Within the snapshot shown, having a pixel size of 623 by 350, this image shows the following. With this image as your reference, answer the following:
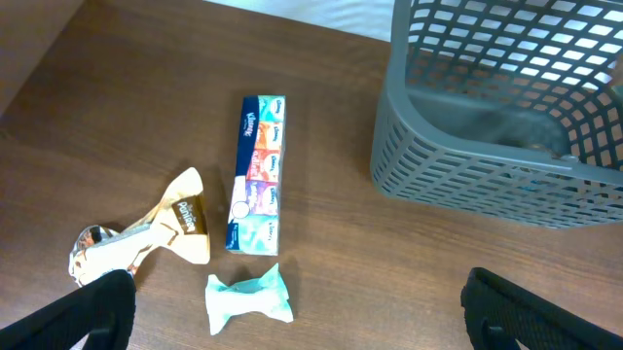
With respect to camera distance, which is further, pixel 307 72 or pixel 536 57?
pixel 307 72

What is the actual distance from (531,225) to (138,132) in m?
0.72

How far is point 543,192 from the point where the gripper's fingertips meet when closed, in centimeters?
38.5

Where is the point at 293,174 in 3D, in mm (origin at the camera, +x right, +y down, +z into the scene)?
(-33, -2, 560)

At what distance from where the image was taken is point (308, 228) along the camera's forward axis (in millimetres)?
525

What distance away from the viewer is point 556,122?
1.947 ft

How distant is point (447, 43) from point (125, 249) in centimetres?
60.0

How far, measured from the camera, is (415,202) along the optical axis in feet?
1.82

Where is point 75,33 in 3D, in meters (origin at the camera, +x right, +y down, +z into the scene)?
(-0.487, -0.292, 0.642)

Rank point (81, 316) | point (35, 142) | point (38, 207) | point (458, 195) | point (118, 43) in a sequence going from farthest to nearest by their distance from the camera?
point (118, 43), point (35, 142), point (38, 207), point (458, 195), point (81, 316)

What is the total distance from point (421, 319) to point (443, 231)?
14.8cm

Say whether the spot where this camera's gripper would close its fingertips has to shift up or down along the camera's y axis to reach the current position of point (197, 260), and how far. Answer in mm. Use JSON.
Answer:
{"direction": "down", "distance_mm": 92}

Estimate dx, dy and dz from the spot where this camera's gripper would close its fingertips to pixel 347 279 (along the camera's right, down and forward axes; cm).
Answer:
(5.6, 13.1, 40.4)

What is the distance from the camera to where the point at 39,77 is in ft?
1.96

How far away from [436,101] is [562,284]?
1.249 feet

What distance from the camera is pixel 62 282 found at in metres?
0.47

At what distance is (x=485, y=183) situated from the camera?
1.225 feet

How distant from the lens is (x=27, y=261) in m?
0.47

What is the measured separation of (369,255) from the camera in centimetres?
51.6

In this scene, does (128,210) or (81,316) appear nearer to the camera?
(81,316)

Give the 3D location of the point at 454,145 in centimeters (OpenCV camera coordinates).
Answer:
(12.7, -2.7, 28.2)

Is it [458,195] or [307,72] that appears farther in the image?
[307,72]

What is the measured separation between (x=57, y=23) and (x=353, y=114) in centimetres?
62.4

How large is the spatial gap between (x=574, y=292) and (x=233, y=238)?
56.1 centimetres

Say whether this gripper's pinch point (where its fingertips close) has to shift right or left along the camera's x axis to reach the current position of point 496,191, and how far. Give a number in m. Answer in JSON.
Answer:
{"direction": "right", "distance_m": 0.232}

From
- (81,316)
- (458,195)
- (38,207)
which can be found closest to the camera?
(81,316)

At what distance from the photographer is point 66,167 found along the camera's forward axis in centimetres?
53.4
